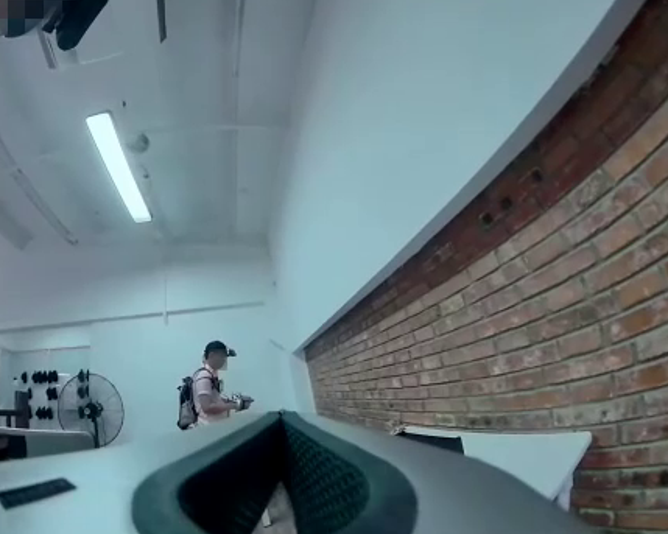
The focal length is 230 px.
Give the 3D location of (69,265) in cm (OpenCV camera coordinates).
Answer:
(-365.6, -17.5, 206.1)

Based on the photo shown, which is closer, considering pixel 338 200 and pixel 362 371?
pixel 338 200

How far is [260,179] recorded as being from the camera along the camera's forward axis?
241.6 centimetres

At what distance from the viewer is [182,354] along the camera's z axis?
2.202 meters

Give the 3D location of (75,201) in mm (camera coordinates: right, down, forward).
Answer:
(-3015, -942, 1792)

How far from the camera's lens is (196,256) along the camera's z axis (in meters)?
2.828

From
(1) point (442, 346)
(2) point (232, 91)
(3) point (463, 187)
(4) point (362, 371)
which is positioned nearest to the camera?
(3) point (463, 187)

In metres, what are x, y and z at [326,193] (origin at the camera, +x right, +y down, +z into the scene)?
(-0.039, -0.429, 1.380)

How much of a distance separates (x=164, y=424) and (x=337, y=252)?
2.530 metres

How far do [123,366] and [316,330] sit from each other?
7.671 ft

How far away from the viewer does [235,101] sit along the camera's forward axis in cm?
163.7

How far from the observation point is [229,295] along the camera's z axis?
273.2 cm

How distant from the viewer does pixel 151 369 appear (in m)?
1.979

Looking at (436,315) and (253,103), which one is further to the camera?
(253,103)

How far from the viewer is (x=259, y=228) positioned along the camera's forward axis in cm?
311.3

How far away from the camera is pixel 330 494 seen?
61 millimetres

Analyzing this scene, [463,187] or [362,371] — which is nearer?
[463,187]

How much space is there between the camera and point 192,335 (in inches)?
92.16

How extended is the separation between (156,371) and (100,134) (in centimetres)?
240.3

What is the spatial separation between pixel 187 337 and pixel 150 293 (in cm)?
78.2

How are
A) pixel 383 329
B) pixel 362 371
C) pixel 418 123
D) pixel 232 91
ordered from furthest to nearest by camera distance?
pixel 232 91
pixel 362 371
pixel 383 329
pixel 418 123

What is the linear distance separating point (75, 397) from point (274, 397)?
227.5cm

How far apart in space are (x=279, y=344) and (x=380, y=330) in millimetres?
1778
